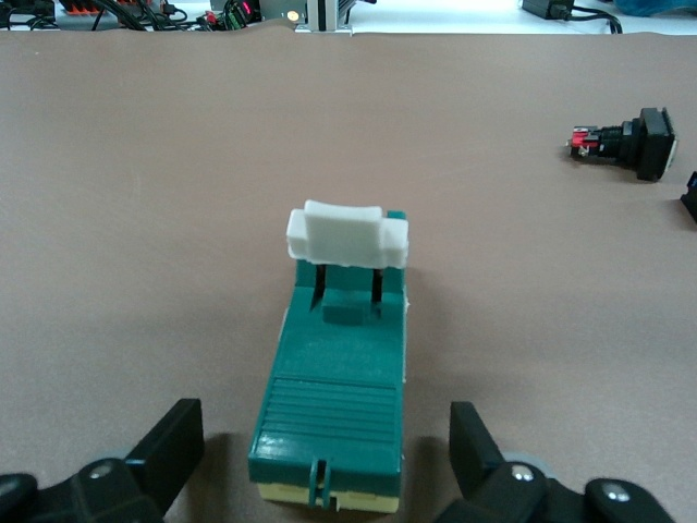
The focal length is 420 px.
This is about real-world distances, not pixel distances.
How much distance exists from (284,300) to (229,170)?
0.456ft

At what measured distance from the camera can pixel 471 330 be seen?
189 millimetres

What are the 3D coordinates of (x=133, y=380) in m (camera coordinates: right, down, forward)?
(-0.088, 0.046, 0.170)

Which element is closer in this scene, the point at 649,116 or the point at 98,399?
the point at 98,399

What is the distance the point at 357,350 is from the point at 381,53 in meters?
0.479

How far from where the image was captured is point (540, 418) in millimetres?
157

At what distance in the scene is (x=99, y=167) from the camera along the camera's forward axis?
30.5cm

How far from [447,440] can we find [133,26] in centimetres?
73.3

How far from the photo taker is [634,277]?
0.708 ft

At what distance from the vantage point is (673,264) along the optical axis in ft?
0.732

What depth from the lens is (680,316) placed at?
19.5cm

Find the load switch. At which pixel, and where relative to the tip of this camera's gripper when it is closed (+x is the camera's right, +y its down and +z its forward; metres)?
(332, 414), offset (0.005, -0.018, -0.037)

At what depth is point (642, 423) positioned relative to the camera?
0.155m

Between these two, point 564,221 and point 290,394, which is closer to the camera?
point 290,394

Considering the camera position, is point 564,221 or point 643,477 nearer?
point 643,477

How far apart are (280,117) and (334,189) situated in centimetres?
13.4

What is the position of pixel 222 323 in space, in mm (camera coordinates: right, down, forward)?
(-59, 26, 193)

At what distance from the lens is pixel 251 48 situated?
0.544 metres
